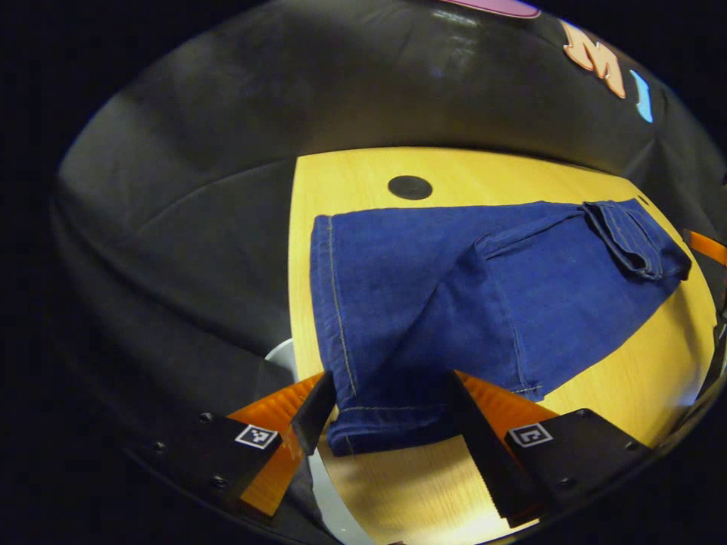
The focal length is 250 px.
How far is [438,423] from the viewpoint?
4.55 inches

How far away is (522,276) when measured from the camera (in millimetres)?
175

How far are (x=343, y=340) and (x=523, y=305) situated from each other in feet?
0.47

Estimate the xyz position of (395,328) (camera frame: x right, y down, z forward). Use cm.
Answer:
(2.1, 4.3, 15.8)

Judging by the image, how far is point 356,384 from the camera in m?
0.14

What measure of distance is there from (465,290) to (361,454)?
151 millimetres

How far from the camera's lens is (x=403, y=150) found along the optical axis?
303mm

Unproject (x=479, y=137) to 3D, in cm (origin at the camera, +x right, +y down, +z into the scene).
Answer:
(17.3, -24.4, 29.2)

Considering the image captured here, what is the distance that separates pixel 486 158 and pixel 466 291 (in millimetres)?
287

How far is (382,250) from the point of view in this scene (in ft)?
0.64

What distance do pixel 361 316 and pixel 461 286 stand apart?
0.08m

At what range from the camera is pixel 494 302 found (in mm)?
158

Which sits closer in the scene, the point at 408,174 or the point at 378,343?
the point at 378,343

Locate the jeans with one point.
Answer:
(483, 294)

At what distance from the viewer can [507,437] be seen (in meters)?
0.06

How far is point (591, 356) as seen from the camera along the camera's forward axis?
0.13 m

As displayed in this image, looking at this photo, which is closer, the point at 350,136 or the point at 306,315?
the point at 306,315

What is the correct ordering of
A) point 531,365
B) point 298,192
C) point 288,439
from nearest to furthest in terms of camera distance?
point 288,439 → point 531,365 → point 298,192
